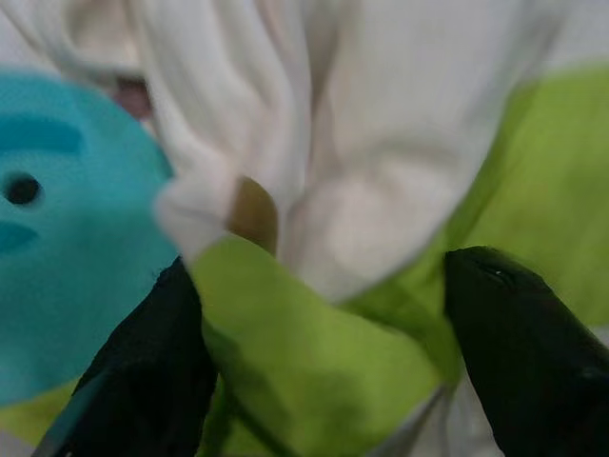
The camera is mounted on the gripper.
Which is further off, point column 415, row 410 or point column 135, row 312? Answer: point column 415, row 410
Work out how far point column 383, row 330 is from the camera's viewpoint. Answer: around 3.2 in
Please compute the straight-line distance between point column 135, row 312 and point column 415, row 410. Answer: around 2.6 in
What distance separates point column 343, row 266 from the camera? Answer: around 3.4 in
Compute the norm of the vector from point column 461, row 390 to point column 343, row 266. Answer: around 1.5 in
i need the depth for point column 461, row 390 Answer: around 3.4 in
From where this photo was taken, how far away is point column 518, row 272? Answer: around 3.0 in
Let me know the depth of point column 332, row 272. Answer: around 3.4 in
